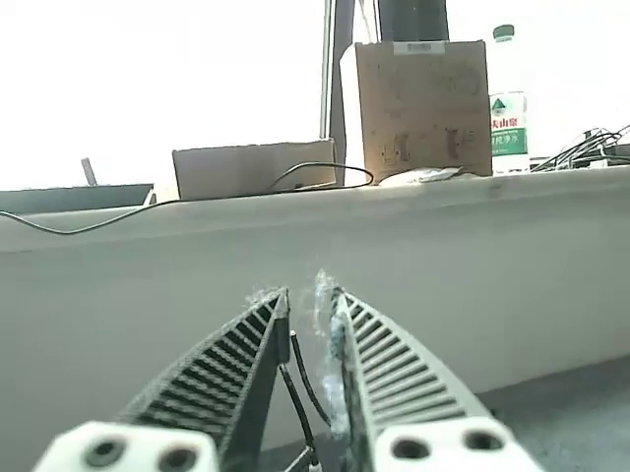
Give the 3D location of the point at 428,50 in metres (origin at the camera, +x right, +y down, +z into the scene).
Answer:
(0.134, -0.221, 0.527)

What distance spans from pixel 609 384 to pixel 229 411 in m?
0.558

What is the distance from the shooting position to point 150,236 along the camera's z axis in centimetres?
41.4

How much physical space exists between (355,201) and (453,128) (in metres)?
0.173

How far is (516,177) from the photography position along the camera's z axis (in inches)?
20.44

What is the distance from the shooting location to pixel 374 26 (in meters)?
0.774

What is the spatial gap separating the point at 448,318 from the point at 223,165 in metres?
0.316

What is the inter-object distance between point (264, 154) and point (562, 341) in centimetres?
45.0

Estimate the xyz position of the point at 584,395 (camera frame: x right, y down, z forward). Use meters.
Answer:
(0.291, 0.171, 0.481)

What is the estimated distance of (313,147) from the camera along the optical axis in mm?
535

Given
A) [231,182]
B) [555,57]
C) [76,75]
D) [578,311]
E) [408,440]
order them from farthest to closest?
[555,57]
[76,75]
[578,311]
[231,182]
[408,440]

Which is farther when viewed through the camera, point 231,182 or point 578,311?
point 578,311

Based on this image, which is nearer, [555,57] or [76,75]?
[76,75]

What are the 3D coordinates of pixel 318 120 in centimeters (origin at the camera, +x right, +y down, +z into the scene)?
(0.6, -23.9, 90.5)

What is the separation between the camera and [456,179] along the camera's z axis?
501mm

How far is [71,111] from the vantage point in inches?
31.33

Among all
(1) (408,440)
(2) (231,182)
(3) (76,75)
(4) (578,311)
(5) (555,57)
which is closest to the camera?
(1) (408,440)

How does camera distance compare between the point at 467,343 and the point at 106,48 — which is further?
the point at 106,48

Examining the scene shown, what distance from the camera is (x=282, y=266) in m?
0.463

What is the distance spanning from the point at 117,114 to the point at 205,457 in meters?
0.861

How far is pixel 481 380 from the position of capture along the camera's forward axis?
0.547 m

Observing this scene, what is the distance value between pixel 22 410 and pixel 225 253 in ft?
0.755

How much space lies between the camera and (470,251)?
528mm
